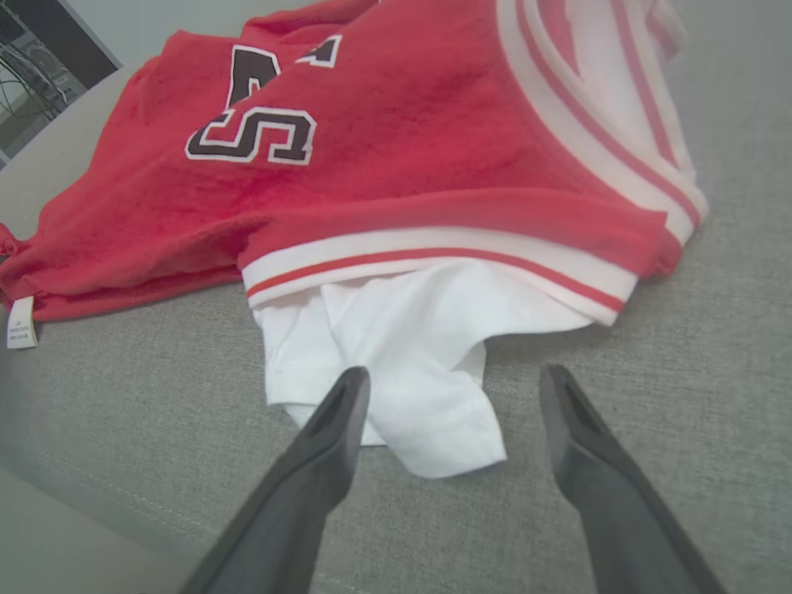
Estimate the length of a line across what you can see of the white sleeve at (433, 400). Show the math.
Actual size ≈ 6.4 cm
Opposite edges: (413, 271), (445, 477)
Size in pixels = √((445 - 413)² + (477 - 271)²) = 208 px
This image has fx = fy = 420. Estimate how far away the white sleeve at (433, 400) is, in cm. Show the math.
Distance from the camera = focal length · actual size / size in pixels = 420 · 6.4 / 208 = 12.9 cm
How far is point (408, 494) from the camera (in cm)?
13.3
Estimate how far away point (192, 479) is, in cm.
16.6
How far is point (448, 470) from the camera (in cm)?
12.5
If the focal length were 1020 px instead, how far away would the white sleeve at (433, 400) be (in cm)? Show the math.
Distance from the camera = focal length · actual size / size in pixels = 1020 · 6.4 / 208 = 31.4 cm
